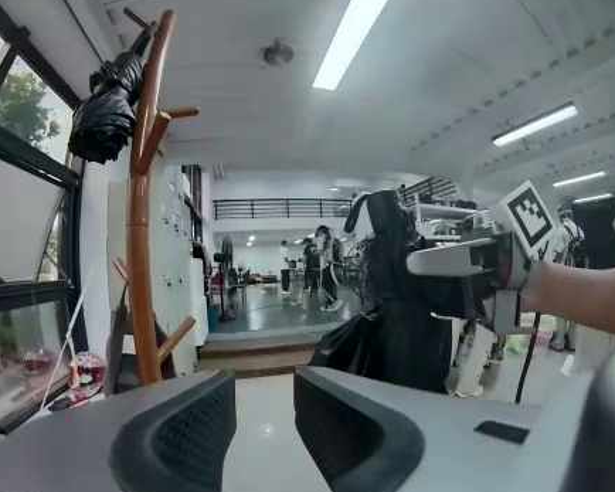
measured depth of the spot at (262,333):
2.77 metres
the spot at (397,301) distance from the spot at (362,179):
4.95 metres
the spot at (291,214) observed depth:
4.72 metres
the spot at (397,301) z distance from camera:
0.22 metres
